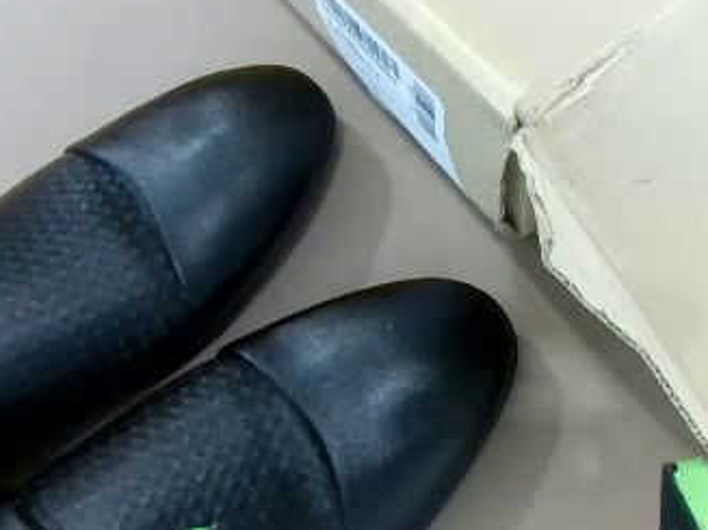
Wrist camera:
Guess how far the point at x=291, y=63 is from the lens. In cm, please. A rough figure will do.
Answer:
About 28 cm from the camera.
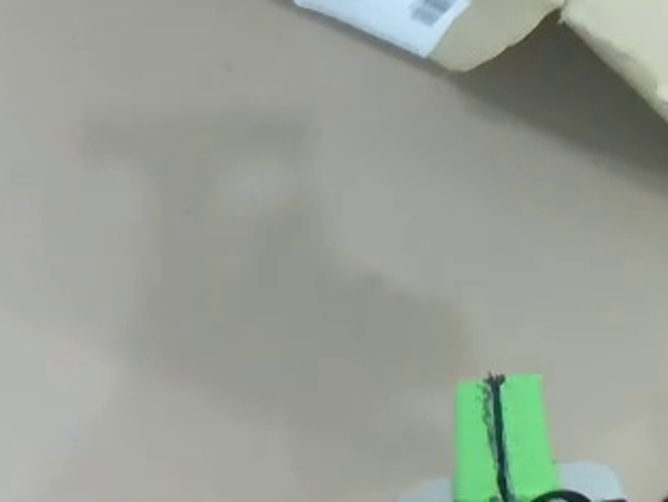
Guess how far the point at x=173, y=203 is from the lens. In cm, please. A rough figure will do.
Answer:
About 28 cm from the camera.
